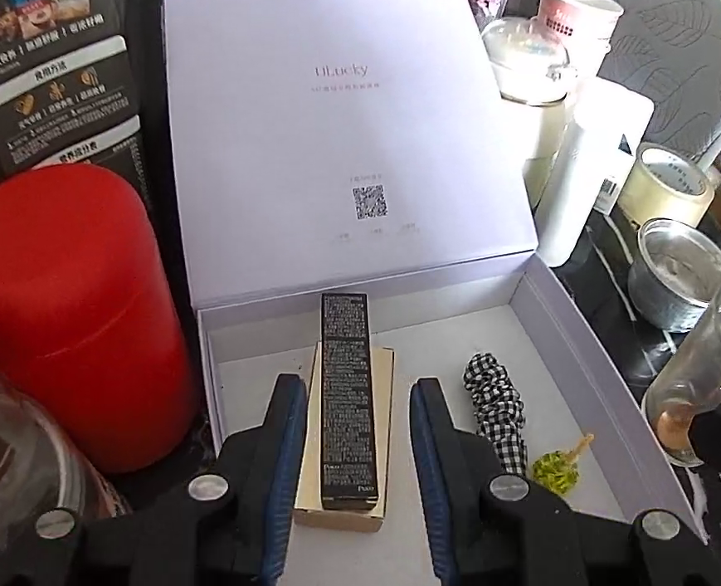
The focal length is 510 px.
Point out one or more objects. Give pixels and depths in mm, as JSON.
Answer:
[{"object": "raised lid", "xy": [339, 113], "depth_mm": 302}, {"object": "flat gold carton", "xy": [310, 495], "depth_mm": 230}, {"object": "red cylindrical canister", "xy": [65, 312], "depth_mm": 165}, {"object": "pale lilac cardboard gift box", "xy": [596, 362], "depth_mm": 283}, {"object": "long black printed carton", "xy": [348, 403], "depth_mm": 242}]

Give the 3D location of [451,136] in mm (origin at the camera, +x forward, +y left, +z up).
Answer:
(318, -60, 101)

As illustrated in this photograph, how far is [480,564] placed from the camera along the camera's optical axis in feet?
0.226

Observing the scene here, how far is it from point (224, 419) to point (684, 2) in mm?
807

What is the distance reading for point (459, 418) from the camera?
0.304m

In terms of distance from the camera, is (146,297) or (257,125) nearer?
(146,297)

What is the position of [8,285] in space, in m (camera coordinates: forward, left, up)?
(0.159, 0.132, 0.000)

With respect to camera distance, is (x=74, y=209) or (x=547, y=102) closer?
(x=74, y=209)

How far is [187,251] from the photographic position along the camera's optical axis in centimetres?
27.3

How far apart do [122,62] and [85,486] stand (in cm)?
21.0

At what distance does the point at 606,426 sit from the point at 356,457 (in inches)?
6.32

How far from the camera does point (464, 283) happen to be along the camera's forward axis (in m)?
0.329

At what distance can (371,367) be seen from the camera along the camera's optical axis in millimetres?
257

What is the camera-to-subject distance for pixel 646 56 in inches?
24.27

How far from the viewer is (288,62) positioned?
29.8 cm

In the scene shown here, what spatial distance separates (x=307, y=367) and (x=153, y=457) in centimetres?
11.2

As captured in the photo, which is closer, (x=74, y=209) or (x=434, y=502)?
(x=434, y=502)

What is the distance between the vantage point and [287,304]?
29.1cm
